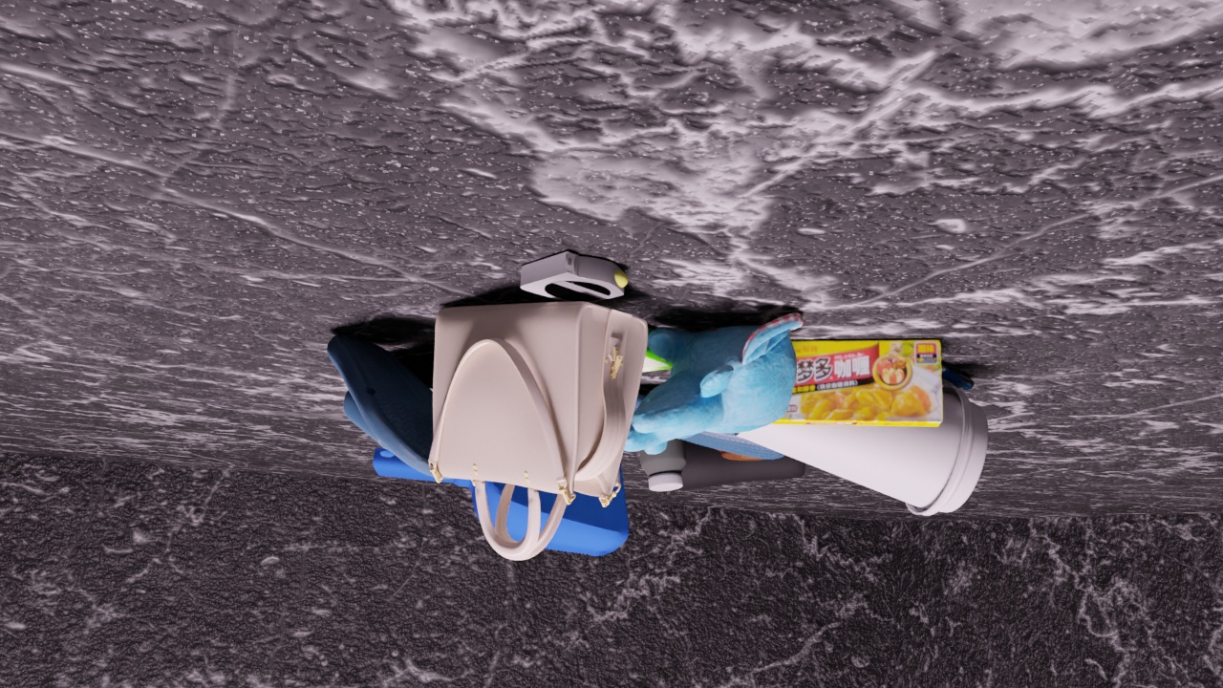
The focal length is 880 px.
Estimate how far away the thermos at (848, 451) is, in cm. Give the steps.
Opposite edges: (744, 439), (965, 394)
Real span across the view ≈ 22.4 cm
Span in the image = sqrt((965 - 744)^2 + (439 - 394)^2) = 226 px
Distance from the camera = focal length * real span / span in the image = 880 * 22.4 / 226 = 87.2 cm
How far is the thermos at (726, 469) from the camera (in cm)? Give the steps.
Opposite edges: (649, 475), (806, 468)
Real span across the view ≈ 23.3 cm
Span in the image = sqrt((806 - 649)^2 + (475 - 468)^2) = 157 px
Distance from the camera = focal length * real span / span in the image = 880 * 23.3 / 157 = 130.6 cm
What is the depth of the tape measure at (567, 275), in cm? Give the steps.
Opposite edges: (519, 274), (628, 277)
Real span across the view ≈ 7.8 cm
Span in the image = sqrt((628 - 519)^2 + (277 - 274)^2) = 109 px
Distance from the camera = focal length * real span / span in the image = 880 * 7.8 / 109 = 63.0 cm
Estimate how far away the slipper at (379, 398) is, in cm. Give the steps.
Opposite edges: (327, 346), (432, 439)
Real span across the view ≈ 13.1 cm
Span in the image = sqrt((432 - 327)^2 + (439 - 346)^2) = 140 px
Distance from the camera = focal length * real span / span in the image = 880 * 13.1 / 140 = 82.3 cm
